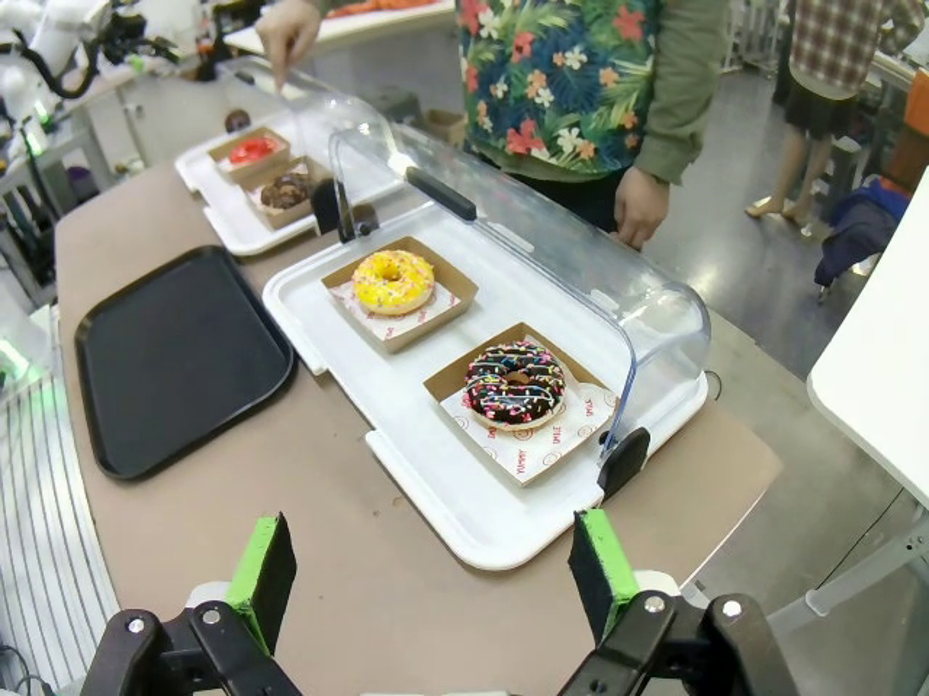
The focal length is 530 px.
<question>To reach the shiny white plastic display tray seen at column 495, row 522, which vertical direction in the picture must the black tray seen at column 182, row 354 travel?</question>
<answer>Down</answer>
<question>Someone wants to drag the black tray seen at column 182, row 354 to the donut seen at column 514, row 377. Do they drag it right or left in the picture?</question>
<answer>Right</answer>
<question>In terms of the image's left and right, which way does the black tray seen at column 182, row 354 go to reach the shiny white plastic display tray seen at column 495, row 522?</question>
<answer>Right</answer>
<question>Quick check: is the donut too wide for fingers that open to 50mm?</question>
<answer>Yep</answer>
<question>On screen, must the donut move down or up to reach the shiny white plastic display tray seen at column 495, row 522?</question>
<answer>Down</answer>
